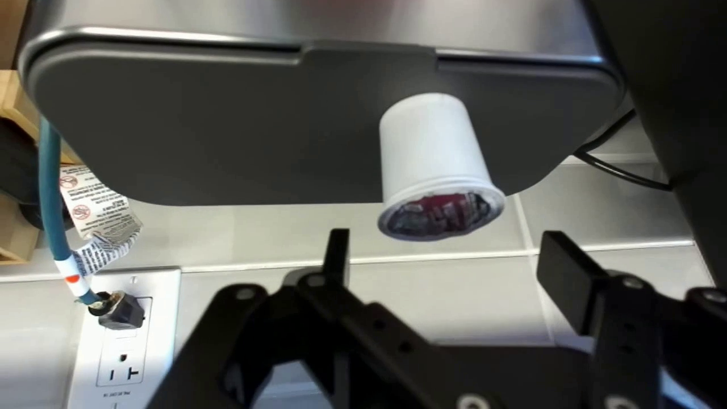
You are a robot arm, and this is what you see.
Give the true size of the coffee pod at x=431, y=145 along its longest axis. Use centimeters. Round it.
about 6 cm
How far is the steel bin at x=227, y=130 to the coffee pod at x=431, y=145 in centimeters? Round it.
about 8 cm
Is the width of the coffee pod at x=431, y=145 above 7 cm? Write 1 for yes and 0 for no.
0
